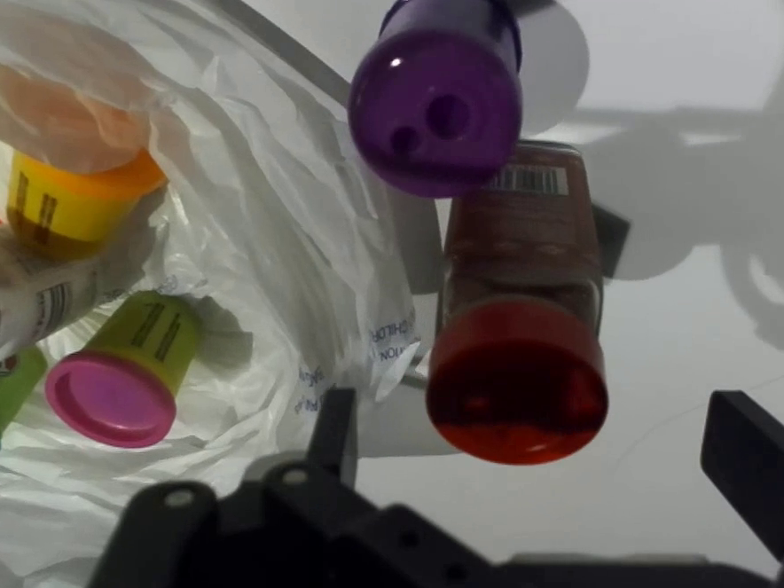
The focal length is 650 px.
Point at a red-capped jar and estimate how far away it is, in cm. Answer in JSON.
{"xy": [516, 375], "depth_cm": 15.5}
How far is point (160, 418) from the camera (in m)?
0.26
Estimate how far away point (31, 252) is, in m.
0.23
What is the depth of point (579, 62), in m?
0.21
